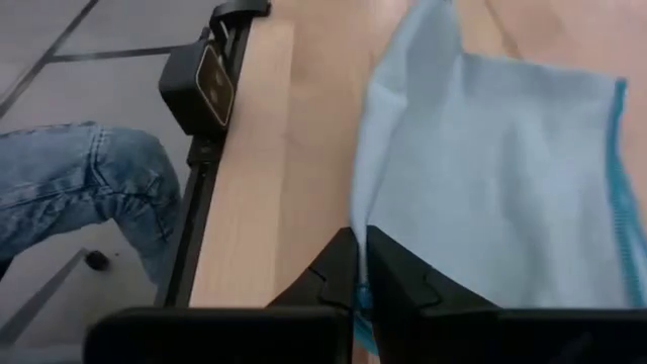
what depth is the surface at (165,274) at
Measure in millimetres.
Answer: ~183 millimetres
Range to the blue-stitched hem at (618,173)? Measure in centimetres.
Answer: ~18.3 centimetres
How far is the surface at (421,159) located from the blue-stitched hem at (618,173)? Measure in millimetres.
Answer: ~111 millimetres
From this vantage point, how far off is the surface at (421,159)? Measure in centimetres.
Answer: ~18.8 centimetres
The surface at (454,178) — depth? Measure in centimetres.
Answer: ~18.7 centimetres
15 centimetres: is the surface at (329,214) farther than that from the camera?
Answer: Yes
